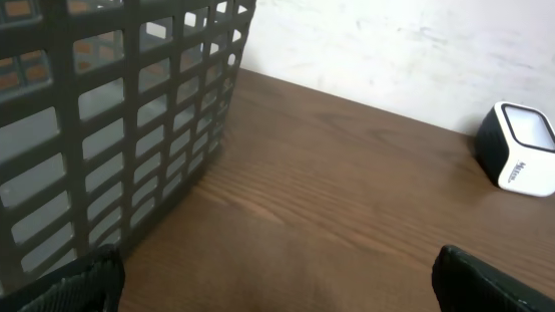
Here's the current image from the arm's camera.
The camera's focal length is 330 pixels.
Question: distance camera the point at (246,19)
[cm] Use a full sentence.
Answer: The camera is separated from the point at (246,19) by 25.2 cm.

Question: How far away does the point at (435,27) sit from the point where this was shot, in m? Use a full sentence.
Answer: Looking through the camera, the point at (435,27) is about 0.509 m away.

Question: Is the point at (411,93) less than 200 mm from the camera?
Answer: no

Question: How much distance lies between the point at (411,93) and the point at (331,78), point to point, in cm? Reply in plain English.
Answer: Straight-line distance, the point at (411,93) to the point at (331,78): 14.3 cm.

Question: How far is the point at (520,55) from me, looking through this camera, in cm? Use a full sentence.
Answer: Measured from the camera, the point at (520,55) is 50.0 cm away.

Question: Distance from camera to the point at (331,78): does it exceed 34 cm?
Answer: yes

